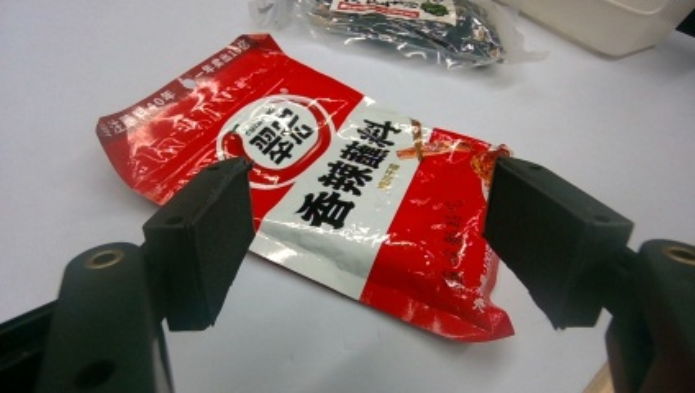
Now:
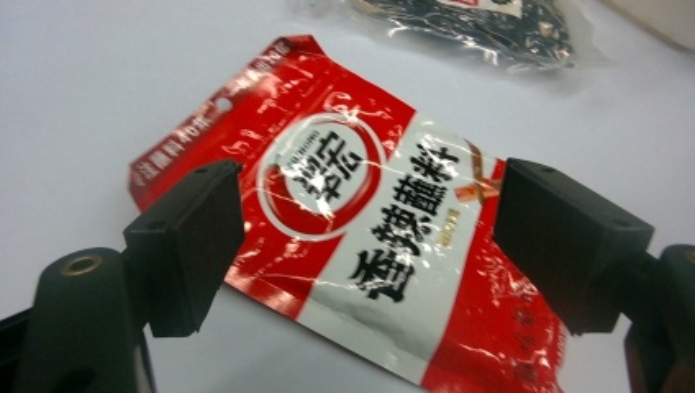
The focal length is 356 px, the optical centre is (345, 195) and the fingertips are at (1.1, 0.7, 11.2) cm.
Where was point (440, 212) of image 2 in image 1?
[381, 166]
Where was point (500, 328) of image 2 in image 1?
[431, 245]
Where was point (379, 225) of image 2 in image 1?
[325, 174]
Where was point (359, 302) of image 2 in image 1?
[303, 230]
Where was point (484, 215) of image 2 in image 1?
[421, 168]
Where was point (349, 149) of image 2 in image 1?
[302, 122]
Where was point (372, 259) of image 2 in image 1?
[317, 199]
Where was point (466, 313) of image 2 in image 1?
[400, 235]
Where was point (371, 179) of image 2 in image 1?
[320, 143]
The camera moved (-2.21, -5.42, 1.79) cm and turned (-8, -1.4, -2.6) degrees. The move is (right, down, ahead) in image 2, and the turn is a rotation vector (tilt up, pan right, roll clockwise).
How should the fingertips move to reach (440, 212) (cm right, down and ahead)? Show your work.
Match in image 1: (381, 166)
Lens distortion: small
Without the rotation = (381, 166) rotated by (8, 1.4, 2.6) degrees = (393, 117)
Parallax in y = 117 - 212 = -95 px
Pixels from centre = 117 - 195 = -78 px
Depth = (focal length × move down - pixels from centre × move ahead) / parallax = (356 × (-5.42) - (-78) × 1.79) / (-95) = (-1929.52 - (-139.62)) / (-95) = -1789.9 / (-95) = 18.8 cm
Right of the camera = (x - centre x) × depth / focal length = (440 - 345) × 18.8 / 356 = 5.0 cm
Down from the camera = (y - centre y) × depth / focal length = (212 - 195) × 18.8 / 356 = 0.9 cm
From the fingertips = (right, down, depth) - fingertips = (5.0, 0.9, 18.8) - (1.1, 0.7, 11.2) = (3.9, 0.2, 7.6) cm
Between the fingers? no
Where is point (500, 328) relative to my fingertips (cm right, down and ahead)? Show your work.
Match in image 1: (431, 245)
Lens distortion: small
Without the rotation = (431, 245) rotated by (8, 1.4, 2.6) degrees = (438, 199)
Parallax in y = 199 - 328 = -129 px
Pixels from centre = 199 - 195 = 4 px
Depth = (focal length × move down - pixels from centre × move ahead) / parallax = (356 × (-5.42) - 4 × 1.79) / (-129) = (-1929.52 - 7.16) / (-129) = -1936.68 / (-129) = 15.0 cm
Right of the camera = (x - centre x) × depth / focal length = (500 - 345) × 15.0 / 356 = 6.5 cm
Down from the camera = (y - centre y) × depth / focal length = (328 - 195) × 15.0 / 356 = 5.6 cm
From the fingertips = (right, down, depth) - fingertips = (6.5, 5.6, 15.0) - (1.1, 0.7, 11.2) = (5.4, 4.9, 3.8) cm
Between the fingers? no
